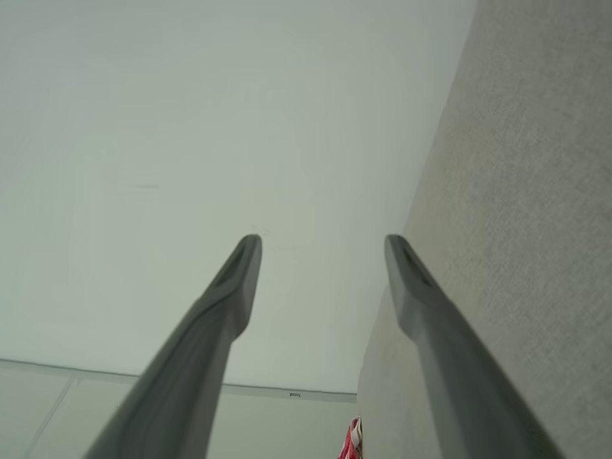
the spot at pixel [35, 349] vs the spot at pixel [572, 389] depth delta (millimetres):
906
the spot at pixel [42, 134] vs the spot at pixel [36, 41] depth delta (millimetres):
100
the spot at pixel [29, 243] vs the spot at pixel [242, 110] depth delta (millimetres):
228
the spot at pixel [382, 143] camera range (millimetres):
571
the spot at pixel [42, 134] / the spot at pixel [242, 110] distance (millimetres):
406
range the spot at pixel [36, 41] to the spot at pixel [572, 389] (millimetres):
797
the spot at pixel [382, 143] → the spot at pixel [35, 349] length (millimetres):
1297
